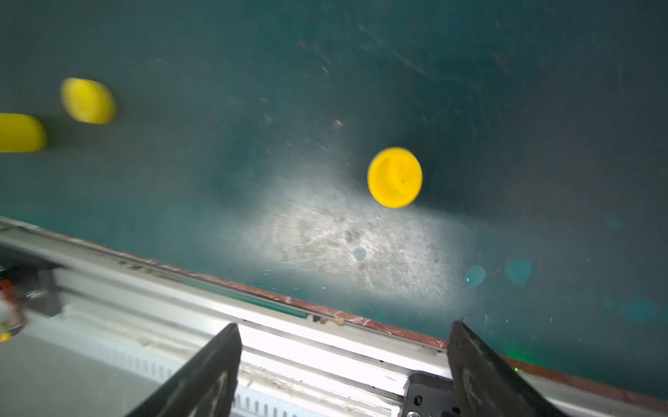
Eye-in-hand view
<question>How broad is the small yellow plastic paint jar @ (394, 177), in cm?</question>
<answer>It's about 3.0 cm across.</answer>
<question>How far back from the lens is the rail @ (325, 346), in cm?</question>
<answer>That's 21.5 cm.</answer>
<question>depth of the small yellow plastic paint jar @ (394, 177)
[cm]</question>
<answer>I'd estimate 13.3 cm.</answer>
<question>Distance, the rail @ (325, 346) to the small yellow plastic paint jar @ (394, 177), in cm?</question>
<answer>About 16.6 cm.</answer>
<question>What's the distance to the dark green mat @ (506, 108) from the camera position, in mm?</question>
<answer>144 mm, roughly.</answer>
